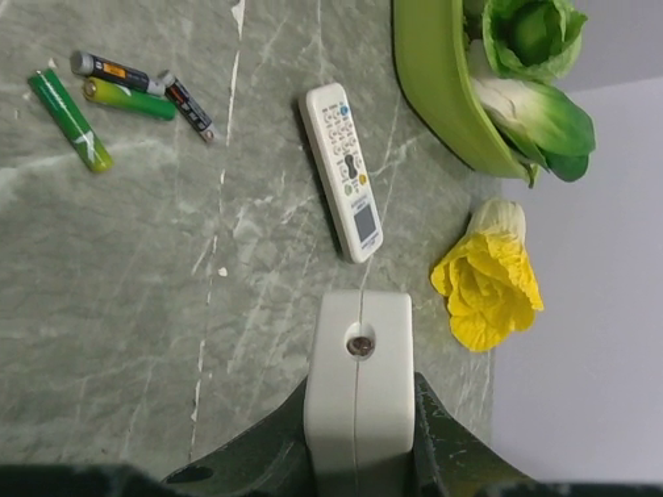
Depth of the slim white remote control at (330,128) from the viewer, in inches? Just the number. 14.5
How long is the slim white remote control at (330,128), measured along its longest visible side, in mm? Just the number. 130
